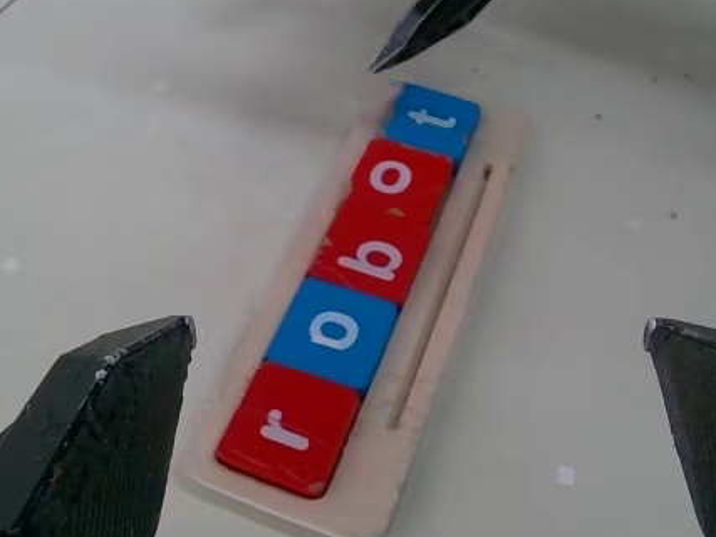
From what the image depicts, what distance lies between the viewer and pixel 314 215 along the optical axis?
23.0cm

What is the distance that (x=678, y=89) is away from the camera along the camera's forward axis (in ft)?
0.871

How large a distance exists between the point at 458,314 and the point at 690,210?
0.313 ft

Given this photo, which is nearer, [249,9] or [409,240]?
[409,240]

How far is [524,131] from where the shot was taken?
25.1 centimetres

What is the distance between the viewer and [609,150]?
247 mm

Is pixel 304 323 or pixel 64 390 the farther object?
pixel 304 323

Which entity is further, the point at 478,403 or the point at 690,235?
the point at 690,235

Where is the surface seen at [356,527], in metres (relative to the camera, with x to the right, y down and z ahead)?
(0.000, 0.067, 0.168)

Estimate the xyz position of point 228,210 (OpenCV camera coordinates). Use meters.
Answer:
(-0.045, -0.020, 0.233)

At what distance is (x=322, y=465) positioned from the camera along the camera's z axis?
172mm

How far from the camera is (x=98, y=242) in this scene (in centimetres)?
22.6

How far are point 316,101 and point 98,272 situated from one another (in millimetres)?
106

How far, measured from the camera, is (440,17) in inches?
9.68

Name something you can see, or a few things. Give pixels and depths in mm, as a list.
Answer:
- long pale-wood tray (451, 326): 202 mm

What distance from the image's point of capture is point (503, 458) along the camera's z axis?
0.182m

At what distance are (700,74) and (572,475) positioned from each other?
0.184 m

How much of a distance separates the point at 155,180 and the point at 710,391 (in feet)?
0.666
